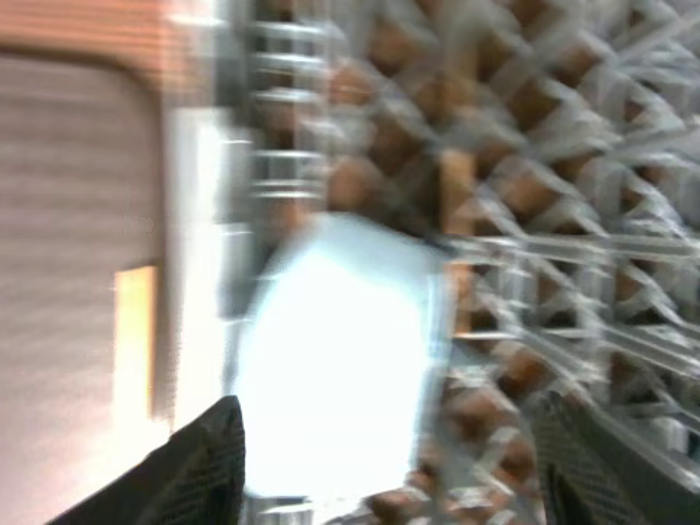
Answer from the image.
So how far is the point at (201, 341) from the point at (51, 22)? Report lengths in cm.
20.8 cm
Range to the point at (209, 449)? Report lengths in cm.
7.9 cm
So how far away from us is the point at (540, 304) in this picture? Report lengths in cm.
27.7 cm
What's the distance to the point at (70, 296) from the camera position? Report lengths in cm.
27.6 cm
depth of the point at (201, 341)
Report lengths in cm.
18.4 cm
How far back from the lens is the point at (51, 22)? Report lengths in cm.
26.7 cm
